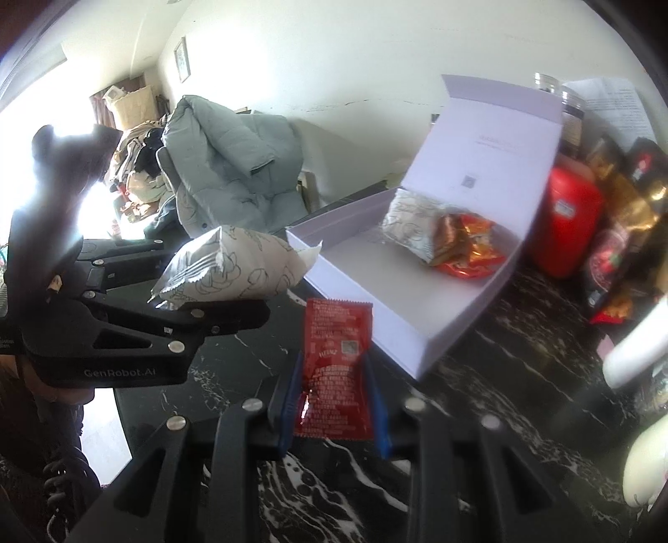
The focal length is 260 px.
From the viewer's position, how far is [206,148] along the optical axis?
0.667m

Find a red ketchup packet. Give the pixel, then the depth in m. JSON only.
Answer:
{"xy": [336, 364], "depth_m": 0.124}

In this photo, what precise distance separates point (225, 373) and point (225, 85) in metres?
1.492

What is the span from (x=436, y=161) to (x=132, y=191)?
219.0 centimetres

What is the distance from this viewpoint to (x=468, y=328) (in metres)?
0.250

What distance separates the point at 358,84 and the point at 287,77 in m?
0.345

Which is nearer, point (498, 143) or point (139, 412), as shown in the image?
point (139, 412)

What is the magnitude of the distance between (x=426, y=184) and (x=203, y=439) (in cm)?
41.8

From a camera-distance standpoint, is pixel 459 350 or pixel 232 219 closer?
pixel 459 350

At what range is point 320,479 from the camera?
16.1cm

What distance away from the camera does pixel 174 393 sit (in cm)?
22.3

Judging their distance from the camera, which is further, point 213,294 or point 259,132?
point 259,132

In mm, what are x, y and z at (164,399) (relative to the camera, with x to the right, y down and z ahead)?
(-181, 119, 216)

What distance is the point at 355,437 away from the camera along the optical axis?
0.106 meters

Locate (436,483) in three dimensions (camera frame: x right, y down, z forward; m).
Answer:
(0.025, 0.047, 0.045)

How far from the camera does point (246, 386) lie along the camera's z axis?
228 mm

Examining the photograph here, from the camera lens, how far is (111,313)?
0.281ft

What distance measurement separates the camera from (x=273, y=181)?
85.7 centimetres
